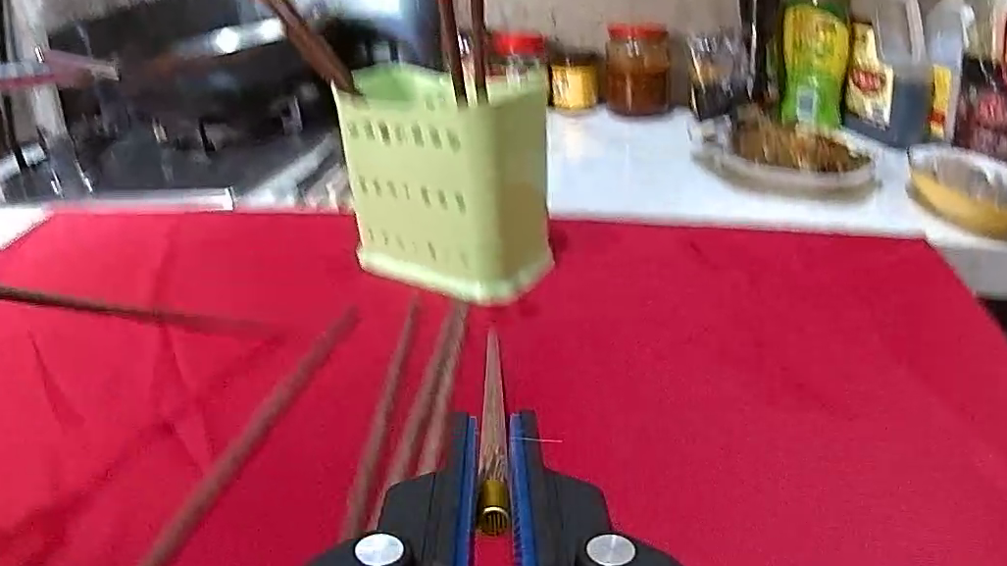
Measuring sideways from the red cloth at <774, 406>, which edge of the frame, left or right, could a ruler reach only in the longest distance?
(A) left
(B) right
A
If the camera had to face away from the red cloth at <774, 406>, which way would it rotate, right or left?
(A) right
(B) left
B
